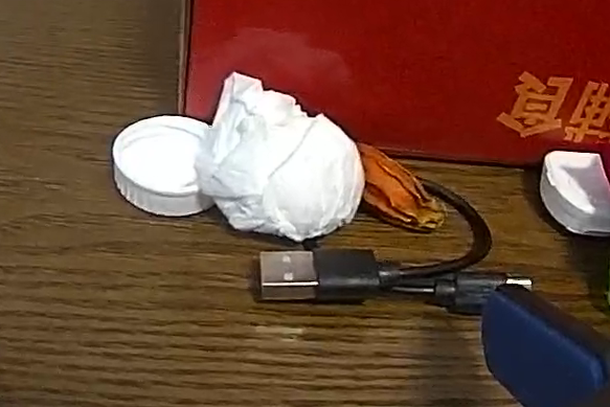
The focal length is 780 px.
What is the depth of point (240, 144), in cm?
18.1
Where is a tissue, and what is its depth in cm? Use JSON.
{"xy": [279, 171], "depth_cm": 17.8}
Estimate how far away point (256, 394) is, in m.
0.151
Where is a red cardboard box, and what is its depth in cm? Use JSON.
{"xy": [436, 38], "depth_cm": 19.3}
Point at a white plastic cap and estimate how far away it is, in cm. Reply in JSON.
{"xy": [157, 147], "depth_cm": 19.5}
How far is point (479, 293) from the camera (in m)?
0.171
